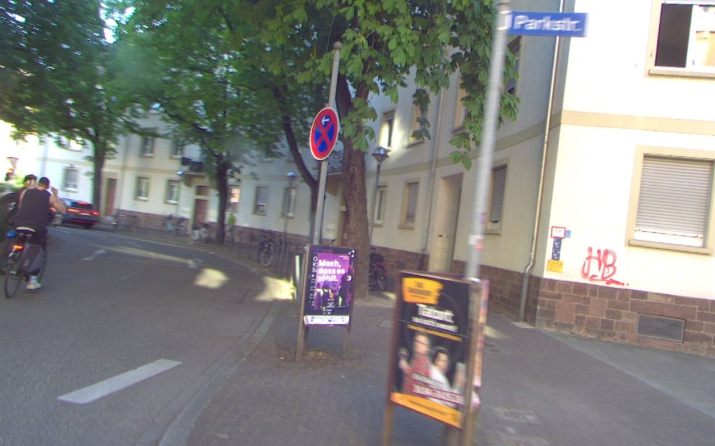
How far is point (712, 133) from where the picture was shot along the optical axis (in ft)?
32.1

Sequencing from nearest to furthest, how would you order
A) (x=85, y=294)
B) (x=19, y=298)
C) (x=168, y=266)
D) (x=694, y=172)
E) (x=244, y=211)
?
(x=19, y=298) → (x=85, y=294) → (x=694, y=172) → (x=168, y=266) → (x=244, y=211)

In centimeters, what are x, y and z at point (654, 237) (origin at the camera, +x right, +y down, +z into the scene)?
(549, 26, 1017)

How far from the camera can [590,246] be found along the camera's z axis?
403 inches

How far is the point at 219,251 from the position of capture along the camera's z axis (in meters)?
25.6

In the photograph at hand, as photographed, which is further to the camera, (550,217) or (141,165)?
(141,165)

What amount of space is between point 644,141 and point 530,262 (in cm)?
302

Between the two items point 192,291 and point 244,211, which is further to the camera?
point 244,211

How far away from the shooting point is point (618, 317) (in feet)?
32.9

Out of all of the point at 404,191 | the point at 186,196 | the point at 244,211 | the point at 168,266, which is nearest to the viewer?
the point at 168,266

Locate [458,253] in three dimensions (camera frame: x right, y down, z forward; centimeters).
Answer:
(290, 86, 1600)

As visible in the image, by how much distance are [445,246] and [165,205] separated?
27.1 meters

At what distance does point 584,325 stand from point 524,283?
1.43 meters

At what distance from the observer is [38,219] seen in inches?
329

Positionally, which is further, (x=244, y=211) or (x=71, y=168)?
(x=71, y=168)

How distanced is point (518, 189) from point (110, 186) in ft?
125

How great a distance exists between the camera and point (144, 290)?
10.5m

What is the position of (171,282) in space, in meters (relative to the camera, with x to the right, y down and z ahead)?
(-3.94, 1.23, 12.07)

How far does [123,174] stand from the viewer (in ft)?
137

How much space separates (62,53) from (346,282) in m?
15.2

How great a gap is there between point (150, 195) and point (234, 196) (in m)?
12.4

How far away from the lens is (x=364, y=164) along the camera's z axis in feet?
40.2

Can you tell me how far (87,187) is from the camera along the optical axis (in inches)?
1687
